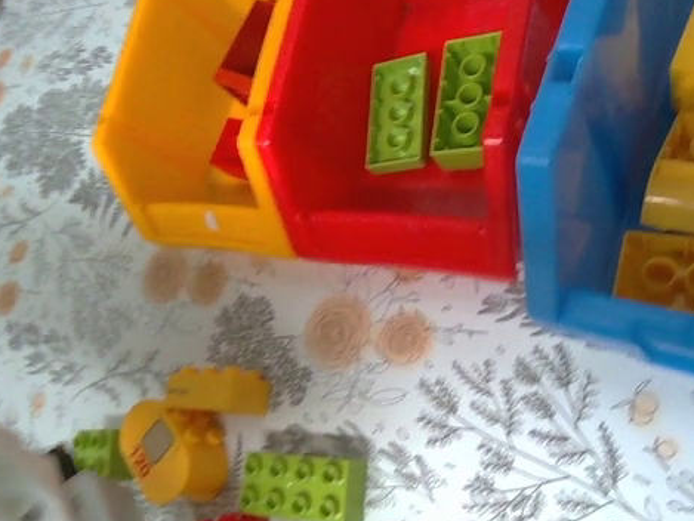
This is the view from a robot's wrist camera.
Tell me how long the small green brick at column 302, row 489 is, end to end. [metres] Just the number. 0.065
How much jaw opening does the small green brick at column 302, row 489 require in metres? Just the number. 0.030
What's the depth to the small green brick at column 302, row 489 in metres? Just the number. 0.284
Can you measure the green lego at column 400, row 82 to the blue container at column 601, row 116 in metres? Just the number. 0.156
